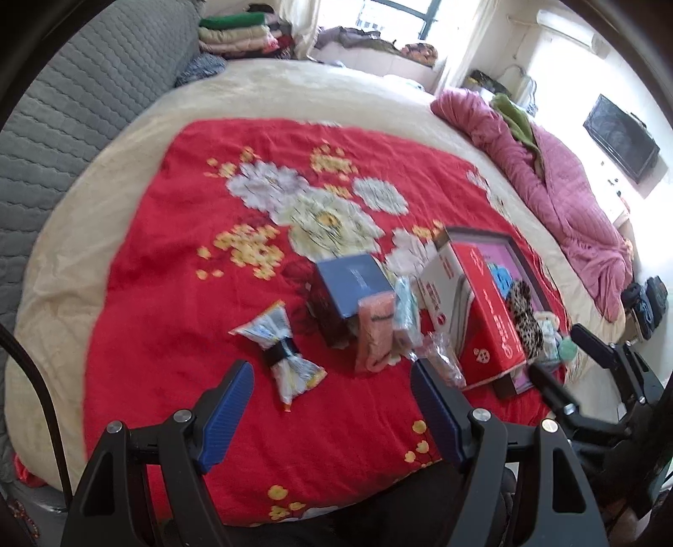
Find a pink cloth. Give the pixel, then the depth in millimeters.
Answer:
[376,332], 253 millimeters

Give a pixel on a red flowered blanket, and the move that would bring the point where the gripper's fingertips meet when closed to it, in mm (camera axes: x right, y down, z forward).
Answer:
(189, 219), offset (-213, -146, 197)

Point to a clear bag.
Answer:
(442, 361)

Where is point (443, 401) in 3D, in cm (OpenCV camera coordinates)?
(4.1, 4.1, 8.6)

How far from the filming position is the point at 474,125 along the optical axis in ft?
2.720

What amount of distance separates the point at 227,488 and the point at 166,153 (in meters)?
0.563

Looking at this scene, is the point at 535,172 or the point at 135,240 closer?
the point at 135,240

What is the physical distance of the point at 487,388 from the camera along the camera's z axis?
1.000 ft

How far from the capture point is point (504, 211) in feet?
1.975

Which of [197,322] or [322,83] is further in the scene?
[322,83]

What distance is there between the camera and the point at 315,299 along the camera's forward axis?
296mm

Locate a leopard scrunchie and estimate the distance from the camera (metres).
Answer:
[524,314], 0.279 metres

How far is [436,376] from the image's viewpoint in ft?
0.331

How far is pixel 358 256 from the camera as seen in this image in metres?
0.297

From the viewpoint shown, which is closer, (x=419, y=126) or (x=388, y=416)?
(x=388, y=416)

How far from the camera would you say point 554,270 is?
1.721 ft

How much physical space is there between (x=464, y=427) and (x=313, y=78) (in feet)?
4.487

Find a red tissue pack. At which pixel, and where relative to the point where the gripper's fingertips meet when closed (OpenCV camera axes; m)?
[483, 306], offset (0.173, -0.020, 0.134)

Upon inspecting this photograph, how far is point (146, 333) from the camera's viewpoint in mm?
232

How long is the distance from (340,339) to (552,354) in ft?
1.144

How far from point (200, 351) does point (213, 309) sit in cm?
5.1

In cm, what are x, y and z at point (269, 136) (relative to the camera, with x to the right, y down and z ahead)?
(-14.1, -34.4, 47.3)

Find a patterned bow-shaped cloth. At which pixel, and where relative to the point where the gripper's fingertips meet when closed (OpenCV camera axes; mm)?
[279,356], offset (-54, 26, 117)
